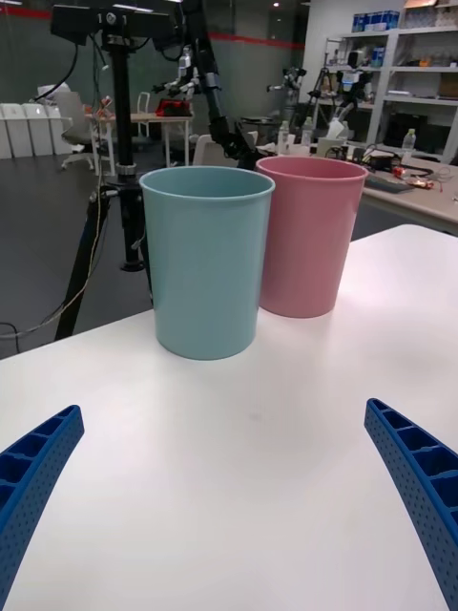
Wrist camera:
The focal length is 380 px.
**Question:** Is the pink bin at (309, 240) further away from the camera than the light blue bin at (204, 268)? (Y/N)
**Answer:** Y

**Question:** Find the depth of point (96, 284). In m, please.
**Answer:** 2.57

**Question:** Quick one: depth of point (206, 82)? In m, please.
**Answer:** 0.73

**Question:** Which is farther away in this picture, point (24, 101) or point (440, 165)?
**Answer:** point (24, 101)

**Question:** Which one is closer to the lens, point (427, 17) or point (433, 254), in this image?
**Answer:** point (433, 254)

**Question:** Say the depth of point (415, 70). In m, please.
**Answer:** 6.17

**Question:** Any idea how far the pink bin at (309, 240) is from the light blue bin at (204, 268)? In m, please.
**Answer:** 0.18

